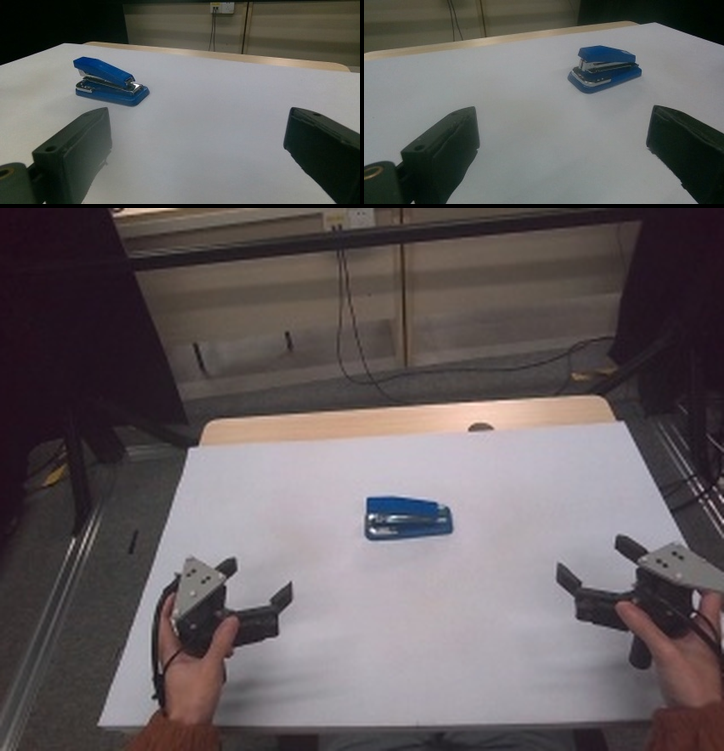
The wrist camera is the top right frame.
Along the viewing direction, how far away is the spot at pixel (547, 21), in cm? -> ~166.8 cm
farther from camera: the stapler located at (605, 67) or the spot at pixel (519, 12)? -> The spot at pixel (519, 12)
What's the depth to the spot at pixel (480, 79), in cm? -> ~29.4 cm
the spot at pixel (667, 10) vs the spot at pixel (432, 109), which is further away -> The spot at pixel (667, 10)
